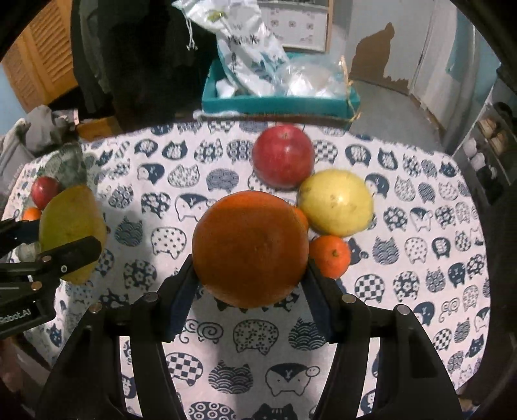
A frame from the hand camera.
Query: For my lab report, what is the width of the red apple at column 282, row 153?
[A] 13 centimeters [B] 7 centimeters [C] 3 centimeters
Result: B
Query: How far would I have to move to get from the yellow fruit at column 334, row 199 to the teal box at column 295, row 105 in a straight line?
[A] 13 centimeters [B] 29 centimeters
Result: B
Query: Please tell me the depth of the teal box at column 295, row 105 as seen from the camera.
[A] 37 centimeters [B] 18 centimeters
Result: A
